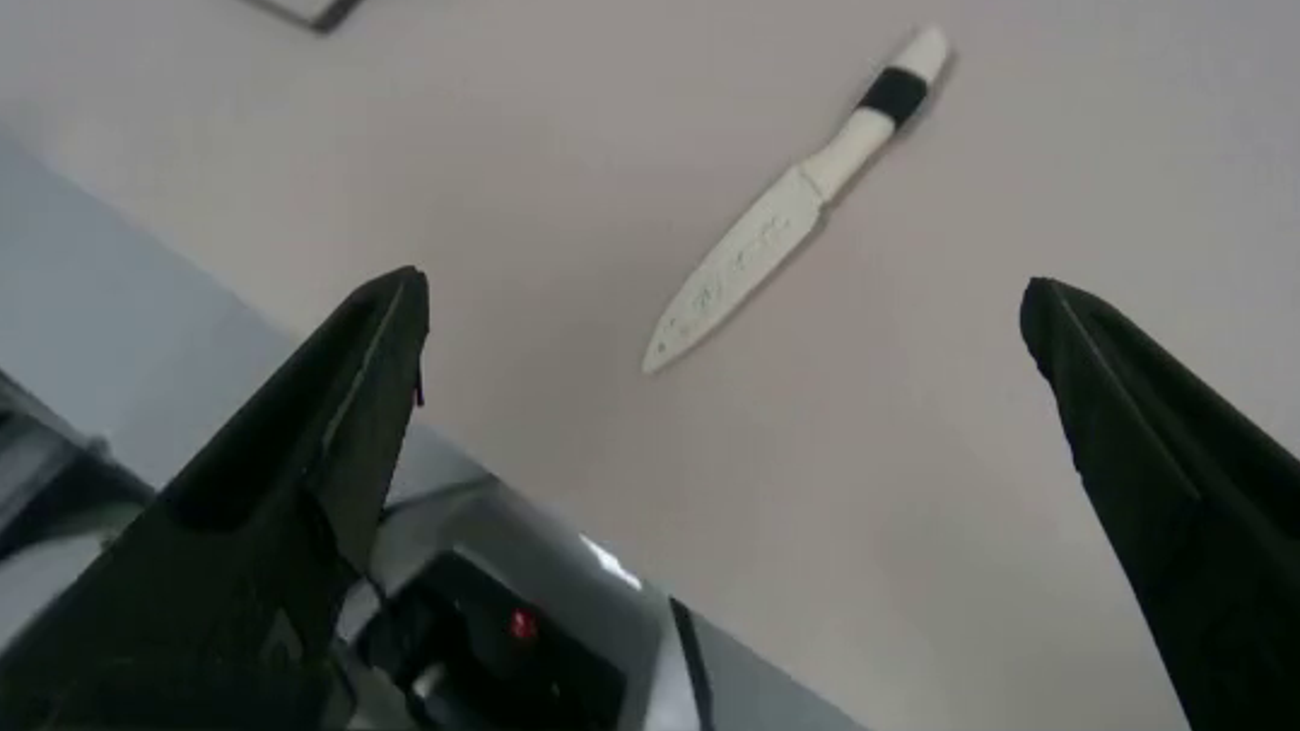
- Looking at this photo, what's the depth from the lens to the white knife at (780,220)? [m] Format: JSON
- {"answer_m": 0.346}
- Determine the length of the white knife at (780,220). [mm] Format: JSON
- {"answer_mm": 200}
